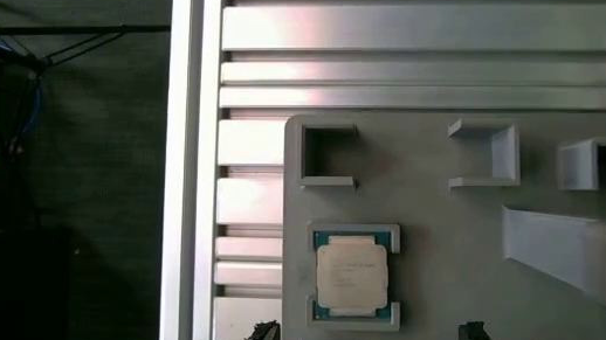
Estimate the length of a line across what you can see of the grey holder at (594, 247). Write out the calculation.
Real size ≈ 2.7 cm
Opposite edges: (589, 296), (597, 220)
Apparent size = √((597 - 589)² + (296 - 220)²) = 76 px
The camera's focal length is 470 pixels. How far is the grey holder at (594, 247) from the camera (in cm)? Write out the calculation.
Depth = focal length · real size / apparent size = 470 · 2.7 / 76 = 16.7 cm
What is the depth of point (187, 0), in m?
0.33
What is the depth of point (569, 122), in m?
0.30
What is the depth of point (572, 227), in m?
0.19
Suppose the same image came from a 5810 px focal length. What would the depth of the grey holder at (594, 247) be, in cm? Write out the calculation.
Depth = focal length · real size / apparent size = 5810 · 2.7 / 76 = 206.4 cm
